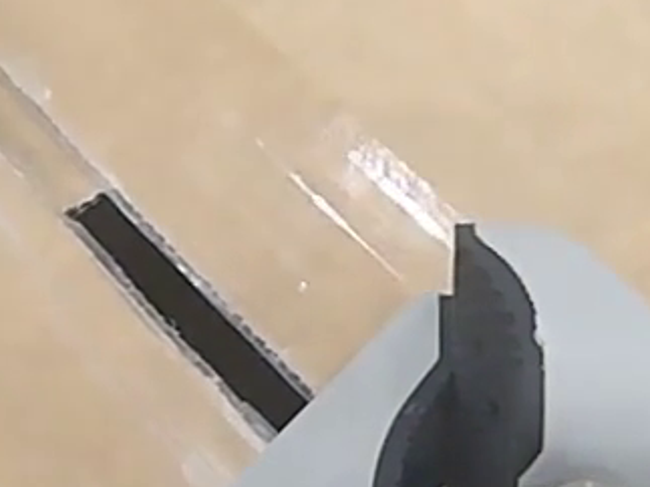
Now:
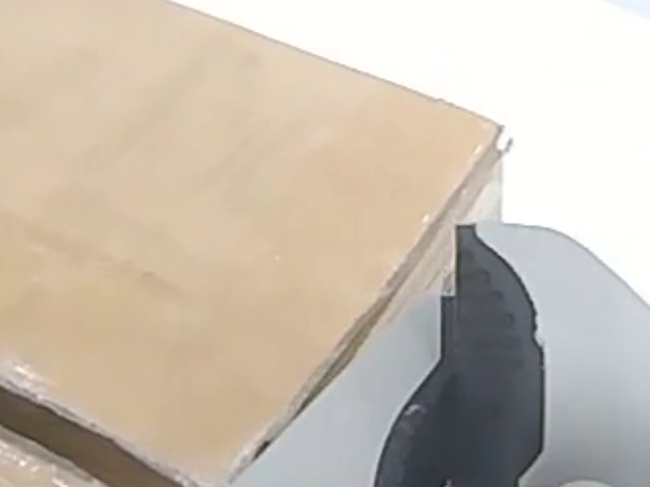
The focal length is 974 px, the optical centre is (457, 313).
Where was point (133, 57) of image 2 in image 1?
out of view
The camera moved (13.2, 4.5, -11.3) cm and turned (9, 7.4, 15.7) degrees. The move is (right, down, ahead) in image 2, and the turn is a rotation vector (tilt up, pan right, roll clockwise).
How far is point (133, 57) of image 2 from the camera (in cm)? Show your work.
Same point in image 1: out of view, so can't triangulate
Estimated depth ≈ 26.1 cm
